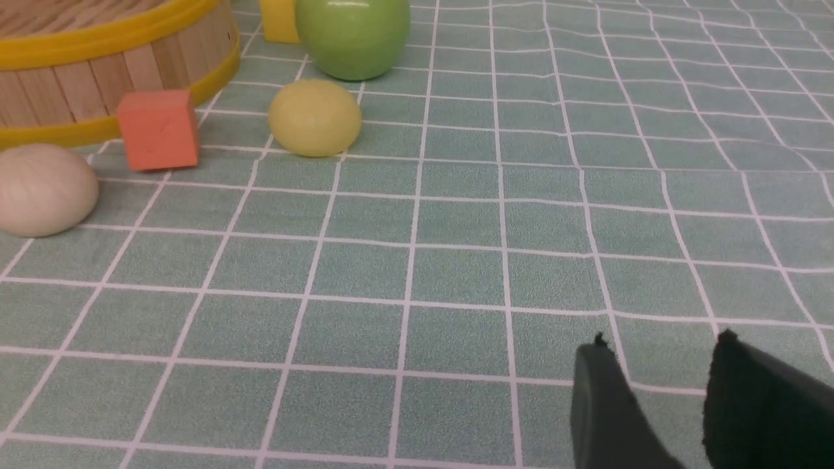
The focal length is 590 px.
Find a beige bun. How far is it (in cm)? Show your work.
Position in the image: (42, 189)
Edges: (49, 144), (49, 235)
Span in the image = 235 - 144 = 91 px
Physical span ~ 4.9 cm
Depth = focal length * physical span / span in the image = 590 * 4.9 / 91 = 31.8 cm
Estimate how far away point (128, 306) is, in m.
0.292
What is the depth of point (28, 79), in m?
0.346
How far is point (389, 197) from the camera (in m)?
0.338
